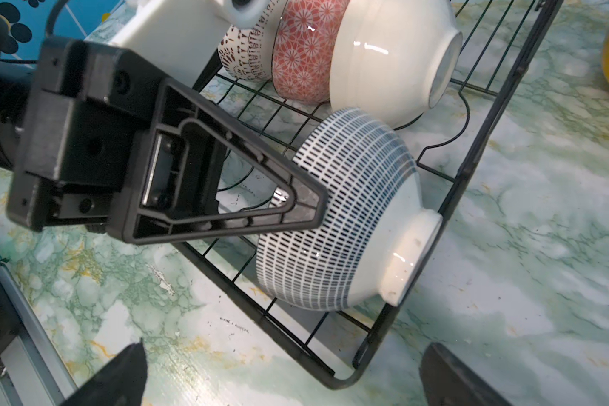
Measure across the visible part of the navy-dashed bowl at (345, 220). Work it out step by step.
Physical size ≈ 9.6 cm
Opposite edges: (316, 310), (394, 132)
Apparent size = √((394 − 316)² + (310 − 132)²) = 194 px
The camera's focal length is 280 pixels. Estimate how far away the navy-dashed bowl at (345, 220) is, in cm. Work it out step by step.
Distance from the camera = focal length × physical size ÷ apparent size = 280 × 9.6 ÷ 194 = 13.9 cm
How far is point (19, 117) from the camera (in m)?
0.141
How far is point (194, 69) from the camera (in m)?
0.149
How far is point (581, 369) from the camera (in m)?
0.180
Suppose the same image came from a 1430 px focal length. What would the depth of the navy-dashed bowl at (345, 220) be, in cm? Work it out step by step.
Distance from the camera = focal length × physical size ÷ apparent size = 1430 × 9.6 ÷ 194 = 70.8 cm
